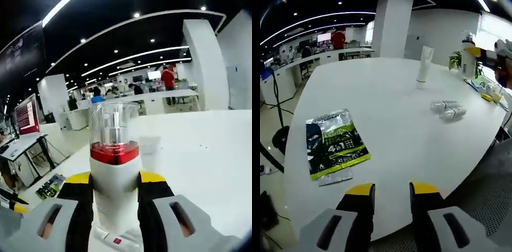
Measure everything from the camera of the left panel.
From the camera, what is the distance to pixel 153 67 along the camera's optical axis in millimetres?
4884

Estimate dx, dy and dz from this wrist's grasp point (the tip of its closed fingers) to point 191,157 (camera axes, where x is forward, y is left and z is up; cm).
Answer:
(26.0, -27.7, -7.8)

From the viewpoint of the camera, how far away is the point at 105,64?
4.795 meters

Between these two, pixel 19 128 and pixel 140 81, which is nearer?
pixel 19 128

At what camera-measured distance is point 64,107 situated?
156.91 inches

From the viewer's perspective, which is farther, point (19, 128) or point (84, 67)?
point (84, 67)

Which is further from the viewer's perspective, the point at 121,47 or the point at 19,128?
the point at 121,47

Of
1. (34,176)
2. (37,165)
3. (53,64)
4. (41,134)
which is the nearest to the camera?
(41,134)

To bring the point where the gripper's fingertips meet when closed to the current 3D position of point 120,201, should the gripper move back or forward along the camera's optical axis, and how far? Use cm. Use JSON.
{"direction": "back", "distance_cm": 4.2}

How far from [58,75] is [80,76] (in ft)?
4.269

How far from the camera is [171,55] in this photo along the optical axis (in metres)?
4.574

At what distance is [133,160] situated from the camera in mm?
87

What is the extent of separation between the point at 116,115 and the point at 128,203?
85 mm

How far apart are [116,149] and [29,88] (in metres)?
6.176

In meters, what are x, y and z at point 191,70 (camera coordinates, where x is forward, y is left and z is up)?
(4.579, -3.530, 2.882)

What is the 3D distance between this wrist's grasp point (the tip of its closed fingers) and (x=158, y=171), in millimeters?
303

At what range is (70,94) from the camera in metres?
4.888

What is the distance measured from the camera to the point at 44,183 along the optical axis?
0.360 meters

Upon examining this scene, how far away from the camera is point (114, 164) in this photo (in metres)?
0.080

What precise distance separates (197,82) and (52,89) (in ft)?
17.105

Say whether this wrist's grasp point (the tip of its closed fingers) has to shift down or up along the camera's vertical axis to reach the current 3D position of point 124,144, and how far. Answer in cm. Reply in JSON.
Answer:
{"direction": "up", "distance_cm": 3.9}

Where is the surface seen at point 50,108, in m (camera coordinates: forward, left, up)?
(3.829, 3.156, 0.737)

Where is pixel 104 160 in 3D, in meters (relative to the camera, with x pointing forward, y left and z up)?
(0.082, 0.016, -0.027)

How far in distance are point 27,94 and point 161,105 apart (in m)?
5.740

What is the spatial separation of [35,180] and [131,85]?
4103 mm

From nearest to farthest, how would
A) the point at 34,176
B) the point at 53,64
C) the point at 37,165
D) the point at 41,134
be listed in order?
the point at 41,134, the point at 34,176, the point at 37,165, the point at 53,64

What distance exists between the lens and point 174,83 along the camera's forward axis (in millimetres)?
3840
